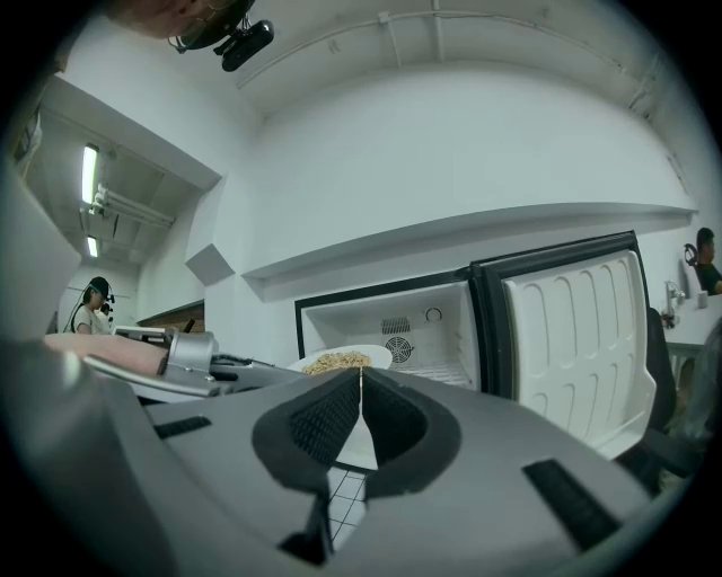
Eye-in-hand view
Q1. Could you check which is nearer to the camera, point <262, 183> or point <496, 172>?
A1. Point <496, 172>

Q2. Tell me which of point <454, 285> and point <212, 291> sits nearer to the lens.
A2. Point <454, 285>

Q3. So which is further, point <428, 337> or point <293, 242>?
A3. Point <293, 242>

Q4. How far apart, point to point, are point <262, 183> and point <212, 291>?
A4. 71.8 cm

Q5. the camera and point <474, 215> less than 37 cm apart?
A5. No

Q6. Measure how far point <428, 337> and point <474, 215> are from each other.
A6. 45.3 cm

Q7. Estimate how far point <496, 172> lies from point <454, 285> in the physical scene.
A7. 59.4 cm

